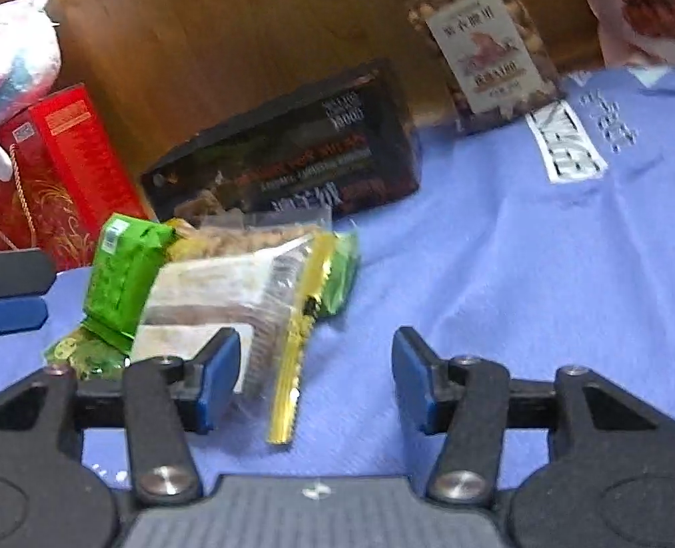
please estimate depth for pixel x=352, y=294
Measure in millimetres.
Approx. 244 mm.
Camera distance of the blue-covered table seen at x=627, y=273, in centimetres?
Approx. 16.7 cm.
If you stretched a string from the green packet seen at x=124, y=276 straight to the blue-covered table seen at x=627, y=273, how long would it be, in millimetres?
Approx. 257 mm.
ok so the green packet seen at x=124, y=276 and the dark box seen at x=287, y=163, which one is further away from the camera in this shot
The dark box.
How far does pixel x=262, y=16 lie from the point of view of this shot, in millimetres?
Approx. 453 mm.
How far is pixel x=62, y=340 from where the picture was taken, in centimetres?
Approx. 30.2 cm.
